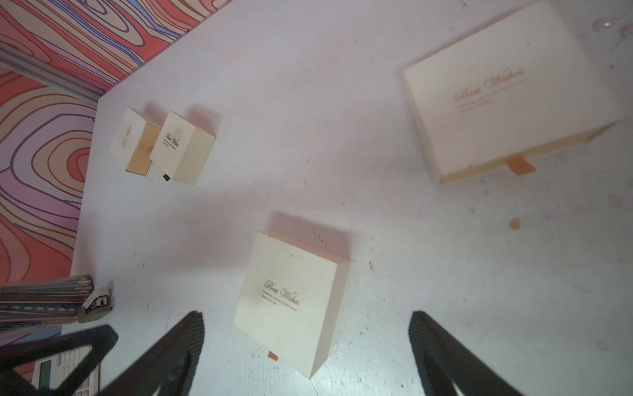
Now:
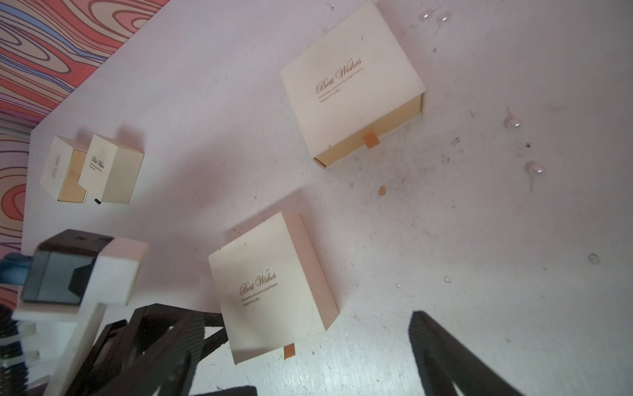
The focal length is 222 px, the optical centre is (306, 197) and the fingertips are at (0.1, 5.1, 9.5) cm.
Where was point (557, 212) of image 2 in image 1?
out of view
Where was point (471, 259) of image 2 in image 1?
out of view
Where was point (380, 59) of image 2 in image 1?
[555, 74]
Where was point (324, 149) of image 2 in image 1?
[461, 168]
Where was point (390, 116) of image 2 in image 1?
[556, 143]
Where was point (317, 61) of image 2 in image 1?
[459, 64]
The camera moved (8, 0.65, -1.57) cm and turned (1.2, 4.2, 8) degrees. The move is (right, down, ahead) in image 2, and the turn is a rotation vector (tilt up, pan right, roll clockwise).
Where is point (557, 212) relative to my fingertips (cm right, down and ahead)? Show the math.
In image 1: out of view, so can't triangulate
Depth by eye ~ 14.6 cm
Right of the camera = (x - centre x) * depth / focal length = (557 - 306) * 14.6 / 222 = 16.5 cm
Down from the camera = (y - centre y) * depth / focal length = (212 - 197) * 14.6 / 222 = 1.0 cm
From the fingertips = (right, down, depth) - fingertips = (16.5, 1.0, 14.6) - (0.1, 5.1, 9.5) = (16.4, -4.1, 5.1) cm
Would closing now pinch that exact spot? no
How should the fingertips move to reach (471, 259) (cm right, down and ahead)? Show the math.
In image 1: out of view, so can't triangulate
Depth by eye ~ 16.1 cm
Right of the camera ~ 12.1 cm
Down from the camera ~ 4.2 cm
From the fingertips = (right, down, depth) - fingertips = (12.1, 4.2, 16.1) - (0.1, 5.1, 9.5) = (12.0, -0.9, 6.6) cm
Would closing now pinch that exact spot? no
